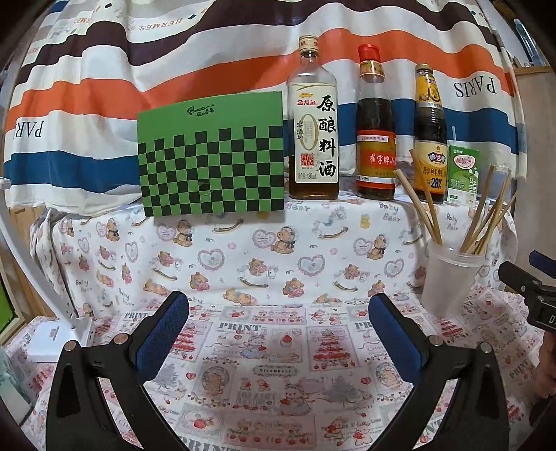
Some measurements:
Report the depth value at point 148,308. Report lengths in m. approximately 0.274 m
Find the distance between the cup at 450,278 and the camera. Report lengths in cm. approximately 20.6 cm
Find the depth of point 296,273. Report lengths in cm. approximately 28.3 cm
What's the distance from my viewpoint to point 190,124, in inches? approximately 7.7 in
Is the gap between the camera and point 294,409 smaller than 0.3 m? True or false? true
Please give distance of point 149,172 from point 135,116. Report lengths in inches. approximately 5.1 in
